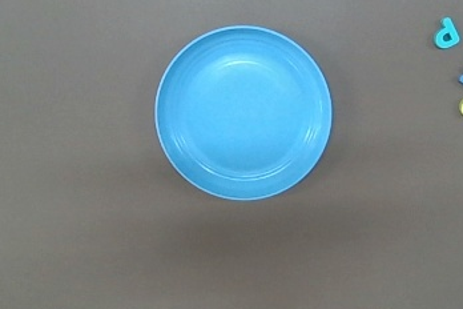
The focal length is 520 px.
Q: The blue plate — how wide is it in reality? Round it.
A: around 20 centimetres
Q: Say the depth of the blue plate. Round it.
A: around 60 centimetres
